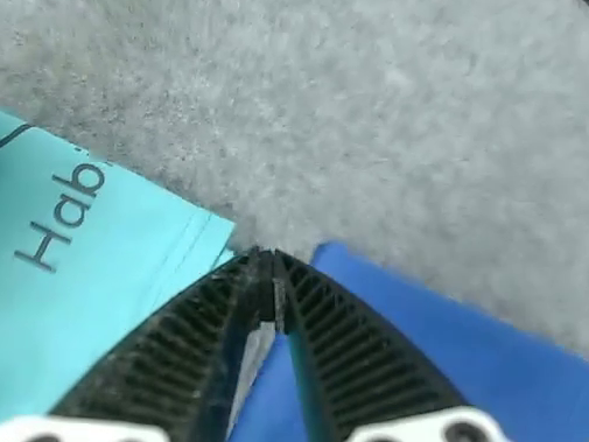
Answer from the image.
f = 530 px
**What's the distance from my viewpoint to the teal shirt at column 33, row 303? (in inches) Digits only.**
8.8

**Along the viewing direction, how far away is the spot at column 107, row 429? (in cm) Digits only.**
7.8

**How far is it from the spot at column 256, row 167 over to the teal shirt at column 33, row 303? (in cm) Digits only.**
11.4

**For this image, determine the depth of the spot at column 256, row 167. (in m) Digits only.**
0.263

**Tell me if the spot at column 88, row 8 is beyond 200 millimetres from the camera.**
yes

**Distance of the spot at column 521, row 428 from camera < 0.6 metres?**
yes

